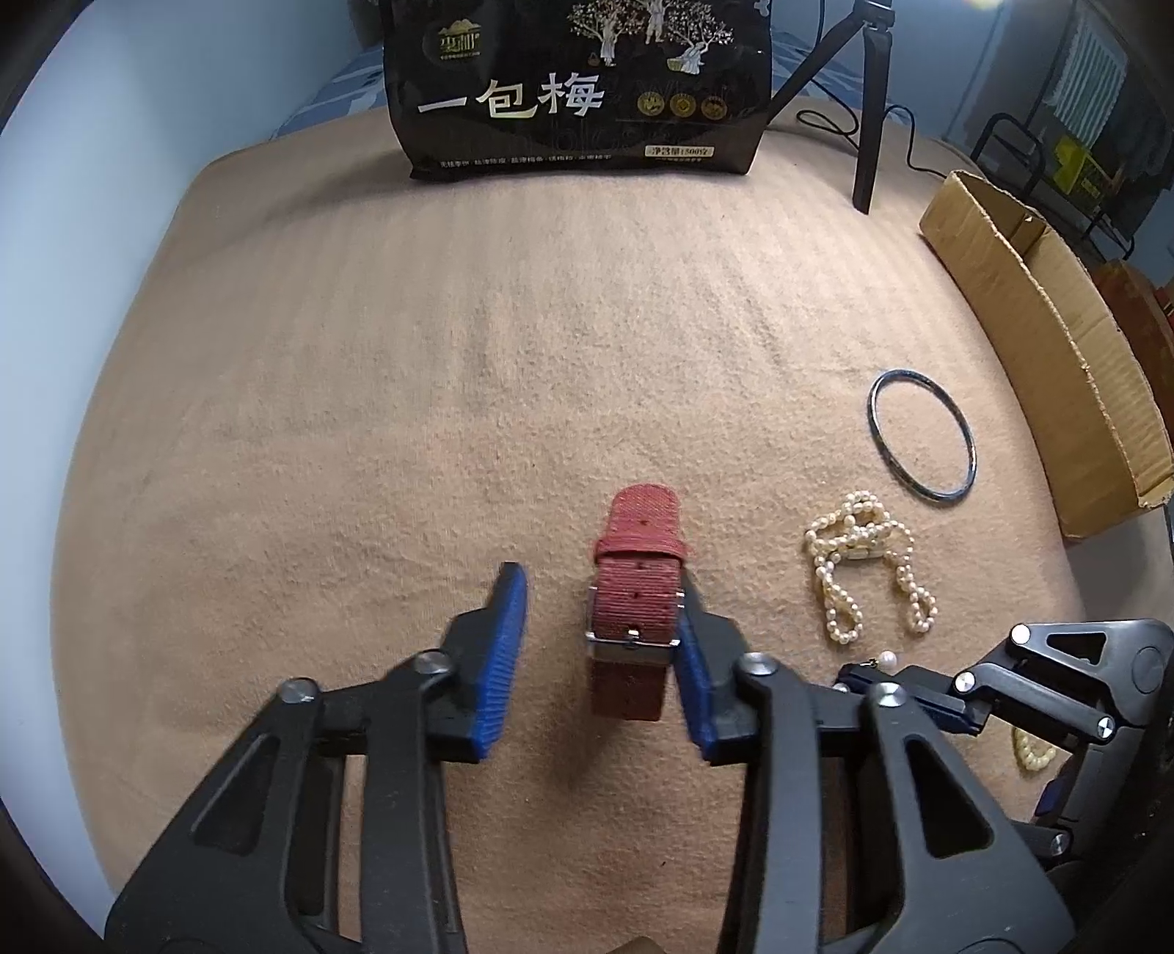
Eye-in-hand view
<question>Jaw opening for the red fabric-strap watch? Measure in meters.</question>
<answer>0.021 meters.</answer>
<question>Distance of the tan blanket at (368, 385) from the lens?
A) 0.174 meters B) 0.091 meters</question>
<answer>A</answer>
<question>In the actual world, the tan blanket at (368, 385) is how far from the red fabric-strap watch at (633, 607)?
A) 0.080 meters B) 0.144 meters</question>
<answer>B</answer>
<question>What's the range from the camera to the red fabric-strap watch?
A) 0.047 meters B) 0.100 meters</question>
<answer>B</answer>
